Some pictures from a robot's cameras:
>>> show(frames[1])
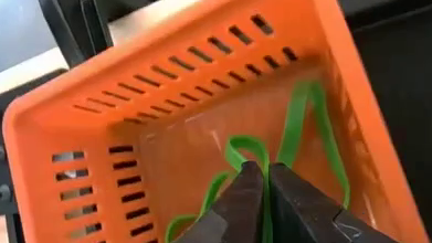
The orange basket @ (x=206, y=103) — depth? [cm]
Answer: 15.4 cm
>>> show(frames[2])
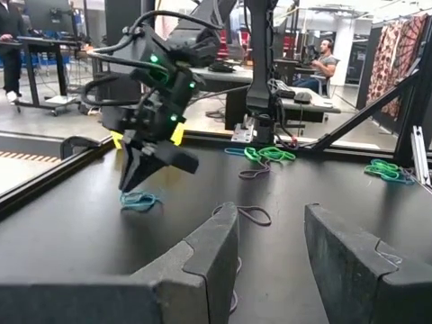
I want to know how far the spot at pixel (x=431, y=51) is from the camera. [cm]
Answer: 59.3 cm
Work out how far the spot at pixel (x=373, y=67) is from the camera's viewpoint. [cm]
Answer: 357.0 cm
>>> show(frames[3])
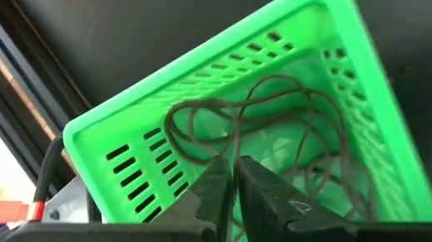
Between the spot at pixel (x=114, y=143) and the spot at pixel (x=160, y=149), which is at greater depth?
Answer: the spot at pixel (x=160, y=149)
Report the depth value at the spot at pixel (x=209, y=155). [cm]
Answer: 15.6 cm
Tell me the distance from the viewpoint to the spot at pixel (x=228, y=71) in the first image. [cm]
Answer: 13.3 cm
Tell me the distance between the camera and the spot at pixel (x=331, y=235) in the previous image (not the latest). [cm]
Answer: 7.6 cm
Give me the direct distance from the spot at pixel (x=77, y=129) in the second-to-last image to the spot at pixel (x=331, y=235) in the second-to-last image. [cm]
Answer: 338.1 cm
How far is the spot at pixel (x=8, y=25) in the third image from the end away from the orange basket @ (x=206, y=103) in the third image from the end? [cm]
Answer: 163.4 cm
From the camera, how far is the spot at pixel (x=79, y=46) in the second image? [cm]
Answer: 367.8 cm
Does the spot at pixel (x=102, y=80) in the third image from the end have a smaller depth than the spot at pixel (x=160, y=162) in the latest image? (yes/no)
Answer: yes
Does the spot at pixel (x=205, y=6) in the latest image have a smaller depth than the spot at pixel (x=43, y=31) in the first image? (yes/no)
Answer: yes
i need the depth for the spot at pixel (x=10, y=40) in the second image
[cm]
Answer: 345.7 cm
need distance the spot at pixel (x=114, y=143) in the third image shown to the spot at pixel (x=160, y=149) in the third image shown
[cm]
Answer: 3.0 cm
